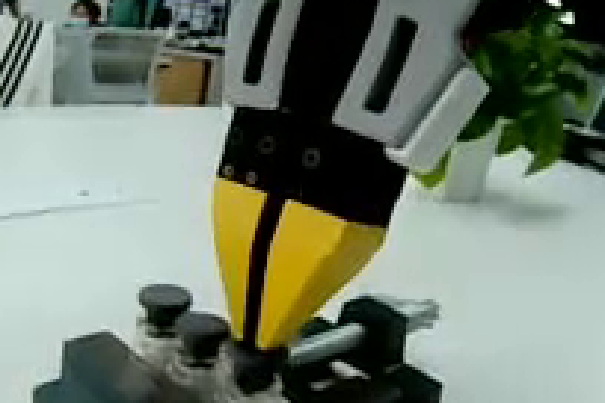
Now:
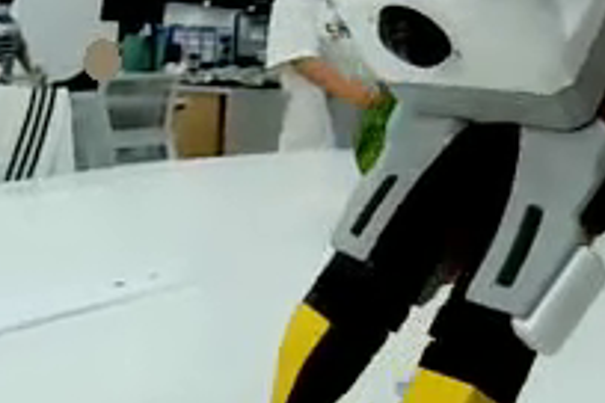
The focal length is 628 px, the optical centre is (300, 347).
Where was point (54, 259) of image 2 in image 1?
[21, 172]
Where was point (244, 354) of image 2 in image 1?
[203, 262]
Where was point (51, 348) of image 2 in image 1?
[6, 242]
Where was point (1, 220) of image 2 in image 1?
out of view
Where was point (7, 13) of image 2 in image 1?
out of view
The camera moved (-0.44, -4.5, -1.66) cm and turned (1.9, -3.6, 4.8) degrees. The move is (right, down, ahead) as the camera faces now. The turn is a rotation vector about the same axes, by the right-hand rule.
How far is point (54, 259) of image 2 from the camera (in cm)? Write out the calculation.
In image 1: (21, 172)
Lens distortion: too large to triangulate
Depth by eye ≈ 62.8 cm
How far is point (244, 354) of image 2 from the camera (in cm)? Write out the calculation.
In image 1: (203, 262)
Lens distortion: small
With the camera's turn undone = (203, 262) rotated by (-1.9, 3.6, -4.8) degrees = (238, 290)
Disparity in y = 290 - 354 = -64 px
Pixels from centre = 290 - 347 = -57 px
Depth = (focal length · move down - pixels from centre · move ahead) / disparity = (628 · (-4.5) - (-57) · (-1.66)) / (-64) = (-2826 - 94.62) / (-64) = -2920.62 / (-64) = 45.6 cm
